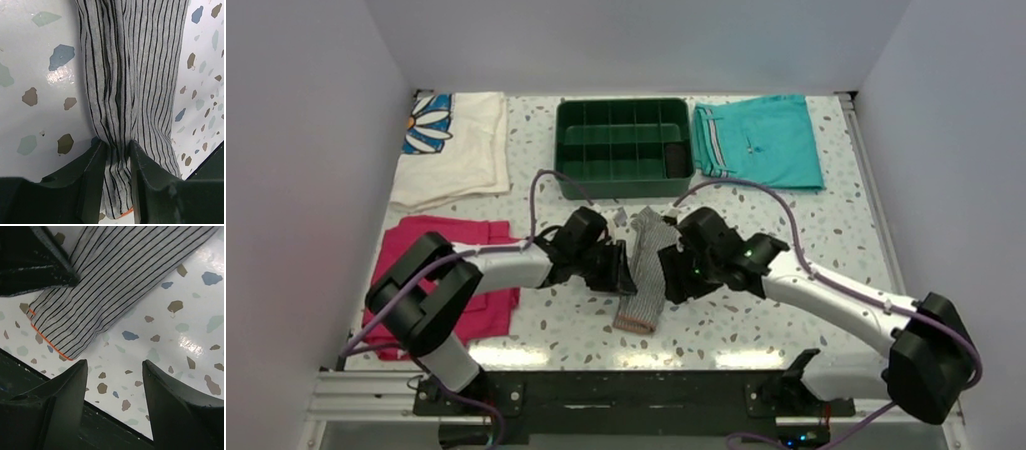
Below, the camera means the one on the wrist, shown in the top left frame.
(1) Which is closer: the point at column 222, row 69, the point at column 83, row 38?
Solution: The point at column 83, row 38
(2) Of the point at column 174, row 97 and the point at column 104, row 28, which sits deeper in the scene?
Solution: The point at column 174, row 97
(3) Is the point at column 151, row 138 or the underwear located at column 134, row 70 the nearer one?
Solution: The underwear located at column 134, row 70
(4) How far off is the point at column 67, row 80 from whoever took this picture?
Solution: Roughly 12.0 cm
